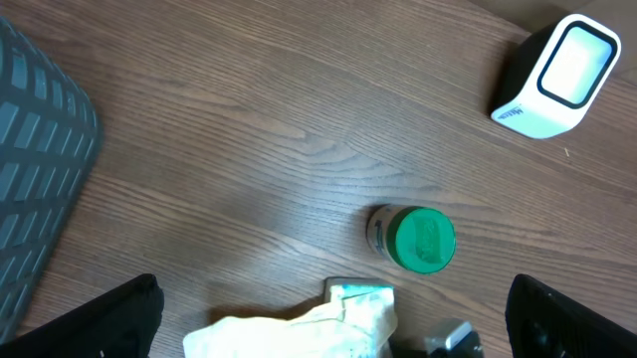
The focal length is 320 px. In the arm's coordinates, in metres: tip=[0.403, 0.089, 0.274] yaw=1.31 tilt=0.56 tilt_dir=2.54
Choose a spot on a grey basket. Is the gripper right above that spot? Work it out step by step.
Grey basket: pixel (50, 122)
Spot straight below the gripper: (267, 226)
Error right in the image ≈ -0.157 m
Error up in the image ≈ 0.081 m
Image right, in the arm's axes = (cos(yaw), sin(yaw)) = (cos(1.31), sin(1.31)) = (0.258, 0.966)
Image up, in the arm's axes = (-sin(yaw), cos(yaw)) = (-0.966, 0.258)
Move = error right · image right + error up · image up = -0.157 · (0.258, 0.966) + 0.081 · (-0.966, 0.258) = (-0.119, -0.131) m
Goal = tip + move = (0.403, 0.089) + (-0.119, -0.131) = (0.284, -0.042) m
Length of the move = √((-0.119)² + (-0.131)²) = 0.177 m
Lined up (within 0.02 m)? 0.177 ≥ 0.02, so no
